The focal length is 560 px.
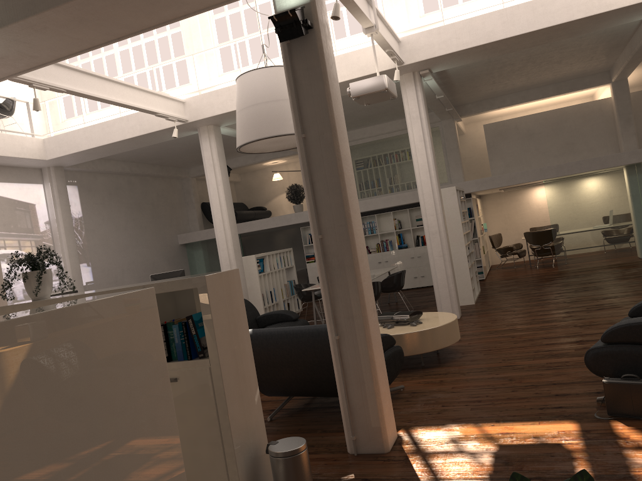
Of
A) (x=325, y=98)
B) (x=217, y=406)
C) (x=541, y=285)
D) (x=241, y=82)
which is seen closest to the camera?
(x=217, y=406)

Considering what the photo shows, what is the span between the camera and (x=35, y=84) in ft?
27.0

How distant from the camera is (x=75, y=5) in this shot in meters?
6.08

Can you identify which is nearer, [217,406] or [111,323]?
[111,323]

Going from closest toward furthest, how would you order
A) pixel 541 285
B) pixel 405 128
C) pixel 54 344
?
pixel 54 344 → pixel 541 285 → pixel 405 128

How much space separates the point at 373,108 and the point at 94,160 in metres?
8.01

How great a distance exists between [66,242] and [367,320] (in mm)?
11602

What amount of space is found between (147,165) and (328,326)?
14.4 meters

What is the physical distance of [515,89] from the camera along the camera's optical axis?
15.9 meters

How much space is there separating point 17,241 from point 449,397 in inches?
447

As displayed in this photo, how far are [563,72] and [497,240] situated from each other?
21.0ft

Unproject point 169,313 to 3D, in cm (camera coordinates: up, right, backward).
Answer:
(-63, -130, -478)

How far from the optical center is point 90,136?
42.4 feet

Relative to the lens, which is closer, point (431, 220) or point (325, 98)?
point (325, 98)

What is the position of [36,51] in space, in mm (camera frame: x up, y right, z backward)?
(2414, -3639, -7101)

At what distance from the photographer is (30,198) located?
1391 cm

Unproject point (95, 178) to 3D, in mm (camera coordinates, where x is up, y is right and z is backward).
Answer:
(1798, -6563, -16190)

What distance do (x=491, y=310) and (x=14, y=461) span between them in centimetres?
1012

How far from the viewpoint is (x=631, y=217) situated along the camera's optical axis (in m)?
15.1

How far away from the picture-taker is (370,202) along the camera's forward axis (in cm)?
1713

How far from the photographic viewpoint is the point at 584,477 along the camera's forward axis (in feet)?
7.50

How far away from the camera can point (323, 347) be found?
230 inches

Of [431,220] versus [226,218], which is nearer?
[431,220]
